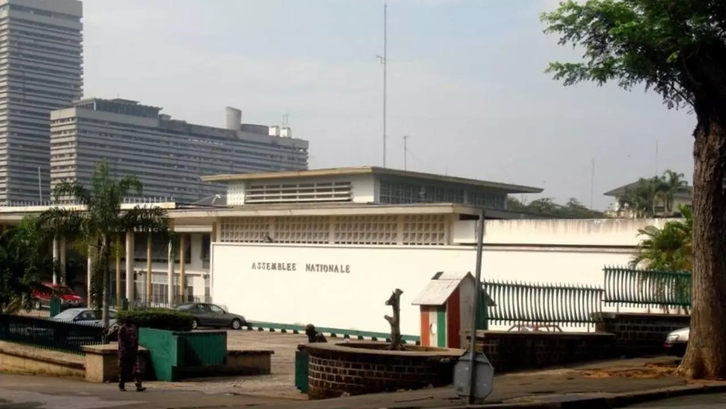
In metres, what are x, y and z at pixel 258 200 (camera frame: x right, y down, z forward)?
(-5.27, -0.22, 54.06)

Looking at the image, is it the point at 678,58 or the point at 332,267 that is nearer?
the point at 678,58

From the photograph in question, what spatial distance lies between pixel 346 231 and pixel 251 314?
7.06 meters

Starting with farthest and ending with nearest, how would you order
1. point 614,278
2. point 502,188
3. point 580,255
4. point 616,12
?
point 502,188 > point 580,255 > point 614,278 > point 616,12

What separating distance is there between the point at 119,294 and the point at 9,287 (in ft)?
75.3

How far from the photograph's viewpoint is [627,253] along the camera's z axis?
34.1m

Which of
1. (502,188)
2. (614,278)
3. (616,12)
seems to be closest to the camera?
(616,12)

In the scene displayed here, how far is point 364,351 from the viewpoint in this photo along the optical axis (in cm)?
1797

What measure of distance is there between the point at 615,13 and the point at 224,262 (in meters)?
34.0

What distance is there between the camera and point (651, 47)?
18.3 m

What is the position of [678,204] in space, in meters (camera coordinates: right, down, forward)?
(9.76, -0.01, 33.09)

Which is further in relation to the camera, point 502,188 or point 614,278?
point 502,188

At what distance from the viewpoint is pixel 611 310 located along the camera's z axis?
24.3 meters

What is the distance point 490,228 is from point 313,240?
31.7 ft

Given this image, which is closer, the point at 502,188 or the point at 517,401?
the point at 517,401

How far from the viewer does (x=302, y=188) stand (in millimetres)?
52125

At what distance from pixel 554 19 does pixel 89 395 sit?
11016 millimetres

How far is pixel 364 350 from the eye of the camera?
59.3 feet

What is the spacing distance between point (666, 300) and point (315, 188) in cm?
2938

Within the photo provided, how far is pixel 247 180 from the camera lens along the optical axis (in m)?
54.6

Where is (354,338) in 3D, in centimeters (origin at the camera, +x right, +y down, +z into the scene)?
(-35, 532, 4253)

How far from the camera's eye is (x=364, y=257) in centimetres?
4306

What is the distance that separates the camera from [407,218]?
42.0 m
